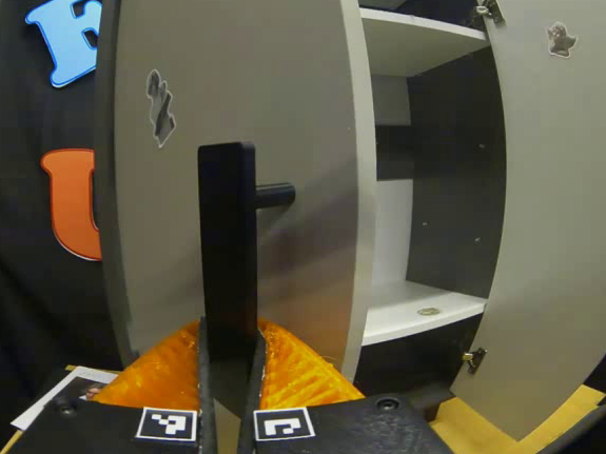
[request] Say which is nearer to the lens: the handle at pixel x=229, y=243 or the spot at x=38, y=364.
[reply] the handle at pixel x=229, y=243
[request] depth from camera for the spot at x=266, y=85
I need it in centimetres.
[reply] 13.0 cm
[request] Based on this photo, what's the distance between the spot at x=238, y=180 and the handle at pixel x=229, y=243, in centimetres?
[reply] 2.3 cm
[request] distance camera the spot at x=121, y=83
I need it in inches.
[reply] 8.9 in
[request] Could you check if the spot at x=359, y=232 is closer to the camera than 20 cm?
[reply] yes
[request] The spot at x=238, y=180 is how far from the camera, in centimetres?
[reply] 9.7 cm
